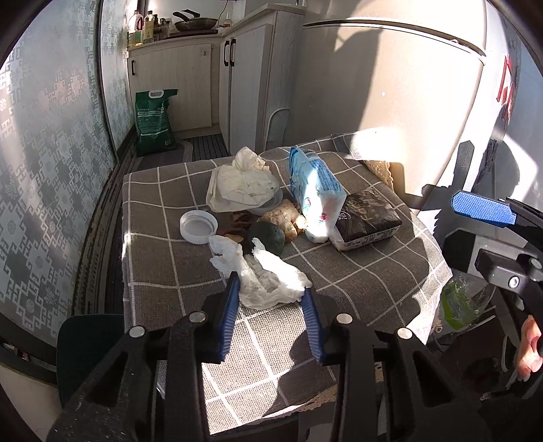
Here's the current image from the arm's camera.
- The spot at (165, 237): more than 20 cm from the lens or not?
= no
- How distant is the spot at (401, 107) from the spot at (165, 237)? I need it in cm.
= 29.4
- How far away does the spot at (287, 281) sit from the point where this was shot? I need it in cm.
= 11.5
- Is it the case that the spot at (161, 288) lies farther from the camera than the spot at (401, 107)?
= no
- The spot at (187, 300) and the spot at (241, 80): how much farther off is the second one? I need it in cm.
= 48.1
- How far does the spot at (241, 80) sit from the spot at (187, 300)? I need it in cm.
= 73.6
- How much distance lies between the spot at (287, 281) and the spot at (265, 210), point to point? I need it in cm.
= 8.1
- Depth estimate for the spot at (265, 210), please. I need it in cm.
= 18.1
